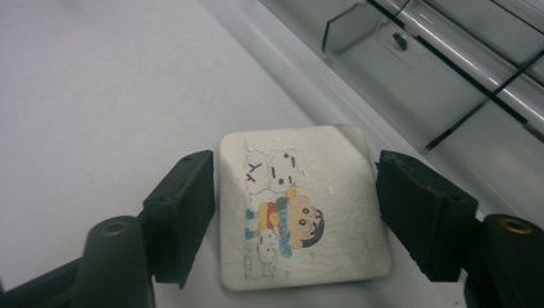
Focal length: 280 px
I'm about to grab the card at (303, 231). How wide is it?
~5.0 cm
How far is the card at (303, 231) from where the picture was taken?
~8.4 cm
